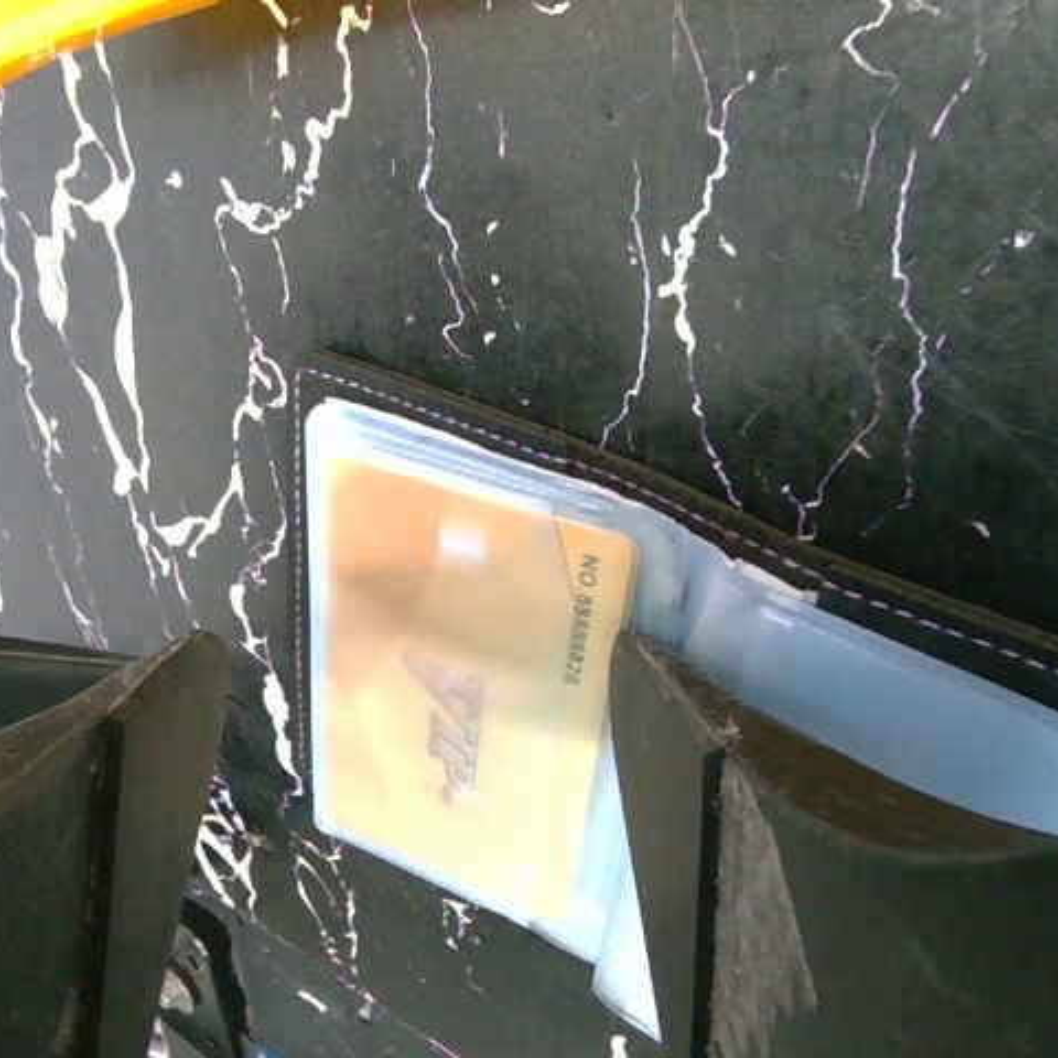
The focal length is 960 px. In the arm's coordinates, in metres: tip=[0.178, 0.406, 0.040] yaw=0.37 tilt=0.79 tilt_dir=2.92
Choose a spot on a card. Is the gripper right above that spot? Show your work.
Card: pixel (408, 662)
Where the gripper would land: (470, 614)
Offset right in the picture: about -0.013 m
Offset up in the picture: about -0.014 m
Picture right, in the arm's axes = (cos(yaw), sin(yaw)) = (cos(0.37), sin(0.37)) = (0.932, 0.362)
Picture up, in the arm's axes = (-sin(yaw), cos(yaw)) = (-0.362, 0.932)
Move = offset right * picture right + offset up * picture up = -0.013 * (0.932, 0.362) + (-0.014) * (-0.362, 0.932) = (-0.007, -0.018) m
Goal = tip + move = (0.178, 0.406) + (-0.007, -0.018) = (0.171, 0.388) m
Distance to move = sqrt((-0.007)^2 + (-0.018)^2) = 0.019 m
Lined up (within 0.02 m)? 0.019 < 0.02, so yes
